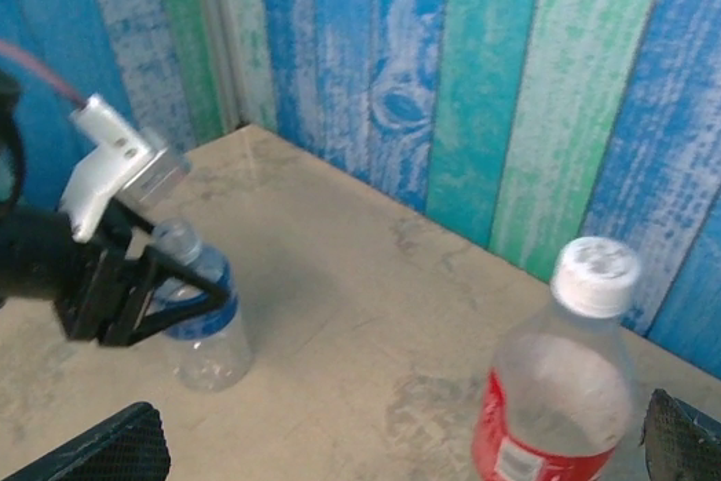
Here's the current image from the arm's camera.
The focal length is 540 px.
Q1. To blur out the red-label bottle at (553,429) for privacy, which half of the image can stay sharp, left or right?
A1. Left

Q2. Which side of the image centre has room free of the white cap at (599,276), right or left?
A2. Left

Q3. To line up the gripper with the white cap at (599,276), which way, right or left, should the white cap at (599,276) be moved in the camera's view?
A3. Left

